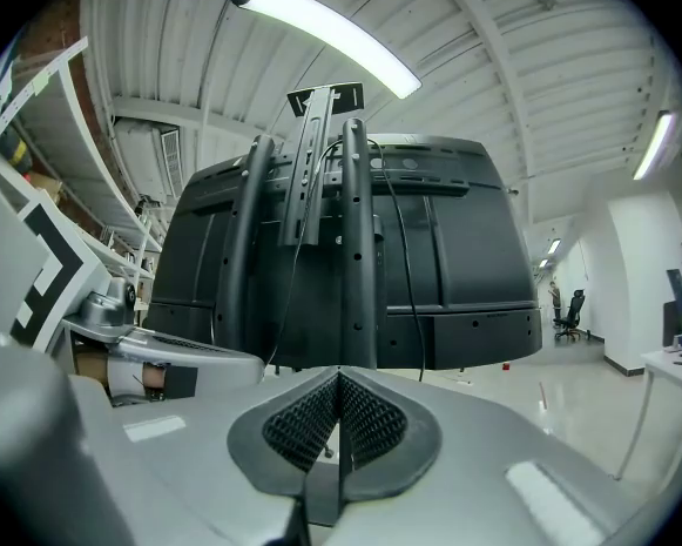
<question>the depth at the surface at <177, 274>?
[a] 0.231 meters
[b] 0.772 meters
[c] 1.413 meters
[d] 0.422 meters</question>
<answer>d</answer>
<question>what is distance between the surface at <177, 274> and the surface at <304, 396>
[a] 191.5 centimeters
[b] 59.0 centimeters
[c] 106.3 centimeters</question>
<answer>b</answer>
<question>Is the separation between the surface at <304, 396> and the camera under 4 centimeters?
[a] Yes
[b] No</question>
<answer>b</answer>
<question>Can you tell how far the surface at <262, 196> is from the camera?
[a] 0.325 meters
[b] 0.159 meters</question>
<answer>a</answer>
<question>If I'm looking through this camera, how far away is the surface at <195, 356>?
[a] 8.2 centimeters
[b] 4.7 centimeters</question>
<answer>a</answer>
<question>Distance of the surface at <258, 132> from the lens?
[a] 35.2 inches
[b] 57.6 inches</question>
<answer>b</answer>
